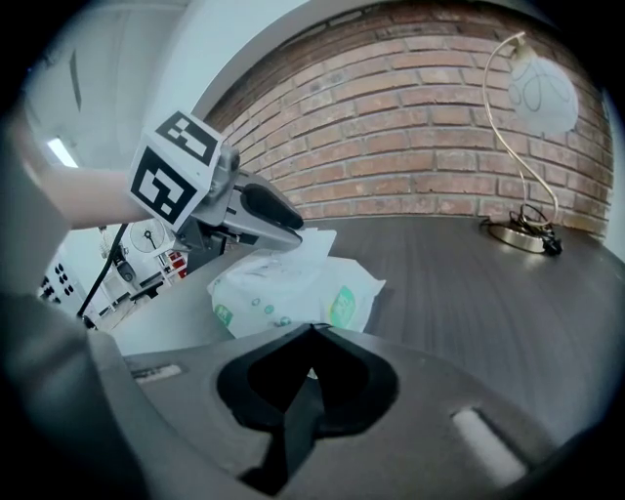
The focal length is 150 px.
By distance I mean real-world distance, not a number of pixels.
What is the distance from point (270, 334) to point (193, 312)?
0.211 meters

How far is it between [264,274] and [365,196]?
402 millimetres

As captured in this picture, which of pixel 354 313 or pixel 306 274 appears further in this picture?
pixel 306 274

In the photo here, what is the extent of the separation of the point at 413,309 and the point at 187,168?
232 mm

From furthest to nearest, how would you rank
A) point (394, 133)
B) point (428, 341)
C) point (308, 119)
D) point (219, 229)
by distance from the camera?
point (308, 119)
point (394, 133)
point (219, 229)
point (428, 341)

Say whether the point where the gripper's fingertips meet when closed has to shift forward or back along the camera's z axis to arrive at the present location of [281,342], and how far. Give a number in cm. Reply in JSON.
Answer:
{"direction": "back", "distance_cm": 3.2}

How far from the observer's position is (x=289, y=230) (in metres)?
0.182

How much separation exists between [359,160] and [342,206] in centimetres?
15.7

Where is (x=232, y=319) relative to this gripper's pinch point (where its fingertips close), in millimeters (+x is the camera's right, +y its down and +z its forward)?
(-74, 18, 22)

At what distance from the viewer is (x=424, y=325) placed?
0.352ft

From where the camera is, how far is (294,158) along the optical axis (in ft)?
1.594

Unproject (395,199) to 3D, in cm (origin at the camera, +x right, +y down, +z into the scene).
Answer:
(24.3, -14.5, 39.0)

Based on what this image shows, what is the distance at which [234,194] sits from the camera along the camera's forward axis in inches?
5.83

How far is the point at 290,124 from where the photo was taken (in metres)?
0.428

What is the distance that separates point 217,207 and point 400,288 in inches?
8.59

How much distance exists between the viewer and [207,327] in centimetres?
16.3

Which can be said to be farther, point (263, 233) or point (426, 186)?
point (426, 186)

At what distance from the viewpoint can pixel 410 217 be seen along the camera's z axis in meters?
0.375

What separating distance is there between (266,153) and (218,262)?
1.526ft

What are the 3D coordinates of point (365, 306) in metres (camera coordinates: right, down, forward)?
(0.050, 0.055, 0.131)

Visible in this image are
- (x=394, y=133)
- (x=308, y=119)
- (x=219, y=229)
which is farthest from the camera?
(x=308, y=119)

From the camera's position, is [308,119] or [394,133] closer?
[394,133]

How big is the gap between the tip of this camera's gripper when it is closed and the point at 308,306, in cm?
2.0

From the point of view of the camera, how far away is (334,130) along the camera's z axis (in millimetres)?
379

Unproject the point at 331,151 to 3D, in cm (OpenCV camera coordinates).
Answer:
(5.7, -30.8, 41.6)

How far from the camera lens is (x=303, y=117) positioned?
398 mm

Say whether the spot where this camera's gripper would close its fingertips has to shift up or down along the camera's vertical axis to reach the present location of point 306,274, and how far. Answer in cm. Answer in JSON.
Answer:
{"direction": "up", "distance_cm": 2.7}
